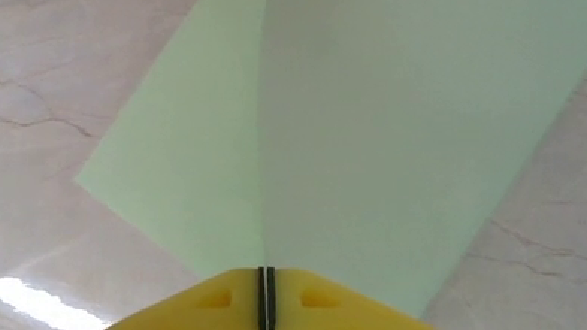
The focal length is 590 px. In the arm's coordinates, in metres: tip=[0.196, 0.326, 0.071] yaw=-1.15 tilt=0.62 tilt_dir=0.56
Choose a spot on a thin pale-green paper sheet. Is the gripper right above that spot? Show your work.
Thin pale-green paper sheet: at (347, 105)
Going straight down, the gripper lands at: (291, 249)
Offset right in the image ≈ 0.016 m
Offset up in the image ≈ 0.039 m
Image right, in the arm's axes = (cos(yaw), sin(yaw)) = (cos(-1.15), sin(-1.15)) = (0.408, -0.913)
Image up, in the arm's axes = (-sin(yaw), cos(yaw)) = (0.913, 0.408)
Move = offset right × image right + offset up × image up = 0.016 × (0.408, -0.913) + 0.039 × (0.913, 0.408) = (0.042, 0.001) m
New position = tip + move = (0.196, 0.326) + (0.042, 0.001) = (0.238, 0.327) m
Distance to move = √(0.042² + 0.001²) = 0.042 m
Lined up (within 0.02 m)? 0.042 ≥ 0.02, so no
